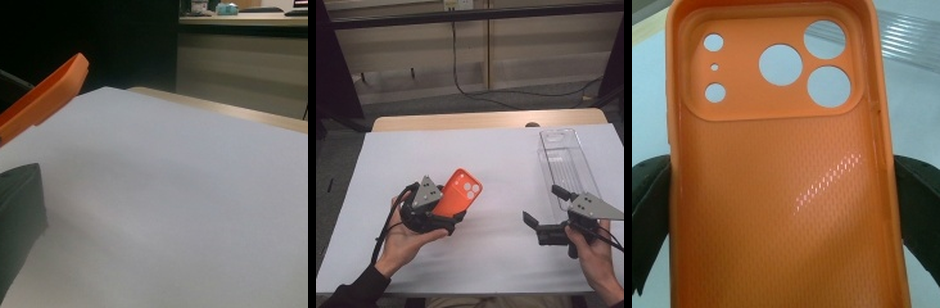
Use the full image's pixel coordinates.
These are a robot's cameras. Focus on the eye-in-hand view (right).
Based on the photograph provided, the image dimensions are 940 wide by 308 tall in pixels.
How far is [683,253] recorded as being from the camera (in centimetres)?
8.2

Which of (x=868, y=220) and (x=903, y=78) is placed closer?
(x=868, y=220)

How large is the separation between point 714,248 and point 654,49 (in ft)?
1.103

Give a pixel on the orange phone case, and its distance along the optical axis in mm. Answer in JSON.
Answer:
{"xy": [782, 178], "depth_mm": 90}

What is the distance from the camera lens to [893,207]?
8.8cm

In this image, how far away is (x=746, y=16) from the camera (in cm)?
9.5

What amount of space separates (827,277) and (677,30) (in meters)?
0.093

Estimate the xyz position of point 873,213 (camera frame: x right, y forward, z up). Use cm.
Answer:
(2.7, 9.1, -1.9)

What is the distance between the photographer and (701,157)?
0.289 ft

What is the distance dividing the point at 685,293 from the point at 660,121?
216 mm

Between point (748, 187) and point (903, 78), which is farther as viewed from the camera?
point (903, 78)

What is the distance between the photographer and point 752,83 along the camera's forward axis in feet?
0.309

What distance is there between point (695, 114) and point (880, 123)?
59mm

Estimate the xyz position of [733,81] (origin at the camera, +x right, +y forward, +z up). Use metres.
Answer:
(-0.018, 0.094, 0.025)

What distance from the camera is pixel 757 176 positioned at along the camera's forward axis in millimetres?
89

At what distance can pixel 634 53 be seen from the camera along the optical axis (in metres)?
0.337

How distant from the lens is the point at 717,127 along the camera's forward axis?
0.296 feet

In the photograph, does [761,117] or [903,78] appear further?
[903,78]
